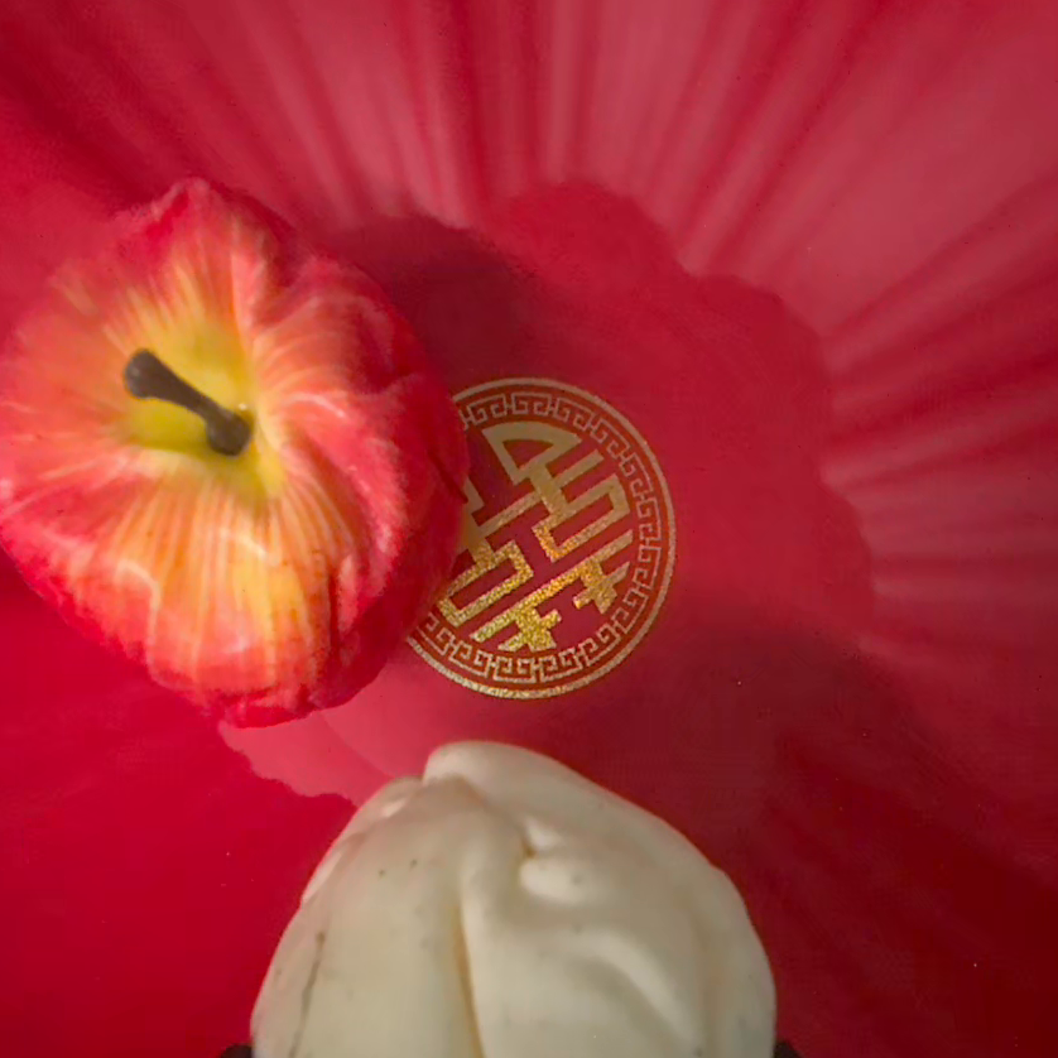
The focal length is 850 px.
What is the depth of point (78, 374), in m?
0.102
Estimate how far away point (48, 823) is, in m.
0.143
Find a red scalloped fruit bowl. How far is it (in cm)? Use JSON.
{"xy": [851, 160], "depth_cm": 15.7}
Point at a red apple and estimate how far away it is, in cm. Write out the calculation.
Pixel: (220, 423)
Edge pixels: (100, 634), (362, 276)
Span in the image = √((362 - 100)² + (634 - 276)²) = 444 px
Actual span ≈ 5.5 cm
Depth = focal length × actual span / span in the image = 850 × 5.5 / 444 = 10.5 cm
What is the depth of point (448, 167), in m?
0.172
